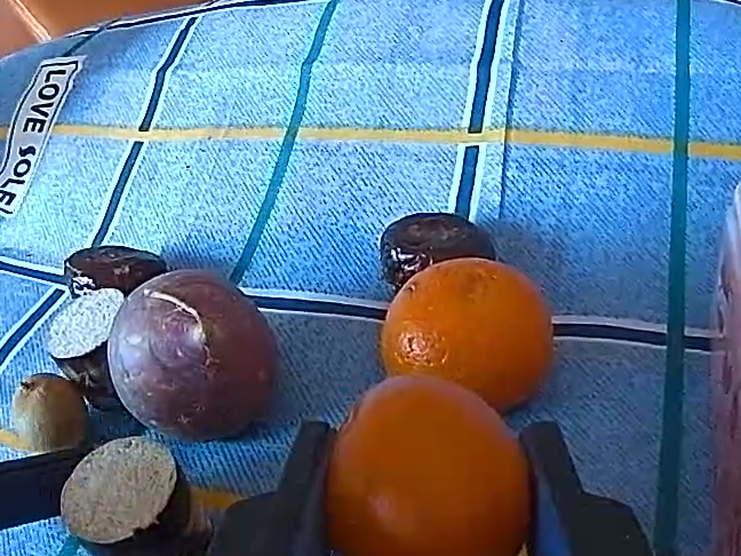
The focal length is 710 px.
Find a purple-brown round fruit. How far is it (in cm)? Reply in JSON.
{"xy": [194, 357], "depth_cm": 17.4}
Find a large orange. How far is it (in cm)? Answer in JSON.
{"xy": [429, 475], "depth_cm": 9.9}
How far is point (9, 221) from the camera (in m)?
0.302
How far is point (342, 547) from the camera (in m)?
0.099
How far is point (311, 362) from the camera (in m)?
0.219
